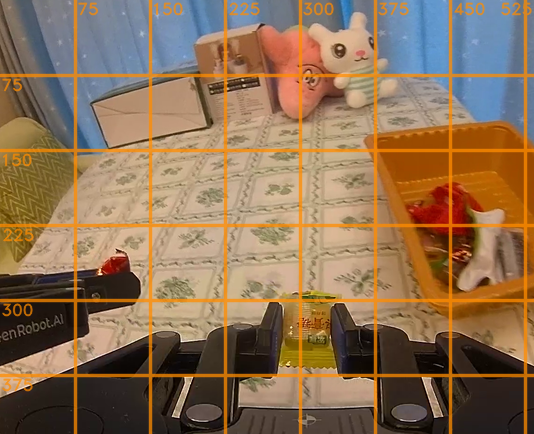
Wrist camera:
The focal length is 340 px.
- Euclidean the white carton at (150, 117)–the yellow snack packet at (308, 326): 0.709 m
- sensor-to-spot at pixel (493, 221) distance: 0.291 m
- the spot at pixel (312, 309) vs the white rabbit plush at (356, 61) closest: the spot at pixel (312, 309)
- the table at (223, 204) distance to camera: 0.492 m
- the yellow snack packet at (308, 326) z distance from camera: 0.125 m
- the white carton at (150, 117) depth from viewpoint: 0.726 m
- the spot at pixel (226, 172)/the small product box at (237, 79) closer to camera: the spot at pixel (226, 172)
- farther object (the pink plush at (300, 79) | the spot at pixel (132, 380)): the pink plush at (300, 79)
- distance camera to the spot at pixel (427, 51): 0.758 m
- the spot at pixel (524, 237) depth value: 0.289 m
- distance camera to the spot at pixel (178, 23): 0.940 m
